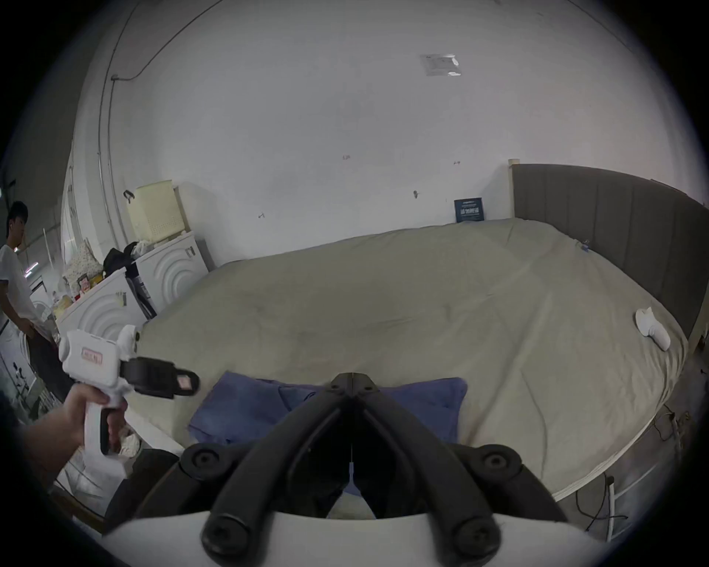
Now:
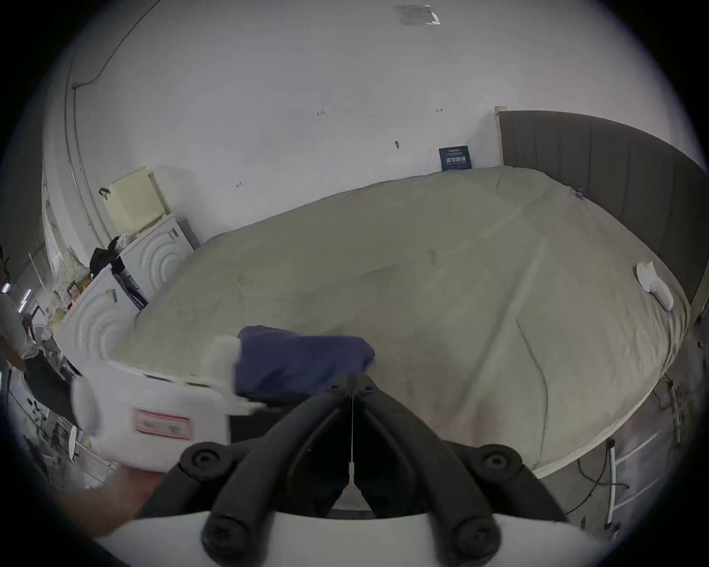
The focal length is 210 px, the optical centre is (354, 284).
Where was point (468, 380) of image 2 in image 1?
[474, 425]
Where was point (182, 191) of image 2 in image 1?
[205, 212]
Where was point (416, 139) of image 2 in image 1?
[434, 190]
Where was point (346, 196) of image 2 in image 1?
[363, 240]
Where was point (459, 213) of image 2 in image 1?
[472, 267]
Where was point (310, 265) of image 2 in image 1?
[328, 307]
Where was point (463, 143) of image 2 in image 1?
[477, 194]
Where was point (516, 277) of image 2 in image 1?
[523, 330]
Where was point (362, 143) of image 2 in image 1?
[382, 190]
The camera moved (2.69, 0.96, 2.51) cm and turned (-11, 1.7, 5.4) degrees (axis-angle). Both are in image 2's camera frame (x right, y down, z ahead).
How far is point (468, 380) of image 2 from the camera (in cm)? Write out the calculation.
Match in image 1: (474, 425)
Lens distortion: too large to triangulate
Depth: about 21.2 cm
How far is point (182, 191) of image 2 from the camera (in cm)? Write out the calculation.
Match in image 1: (205, 212)
Lens distortion: too large to triangulate
Depth: about 111.9 cm
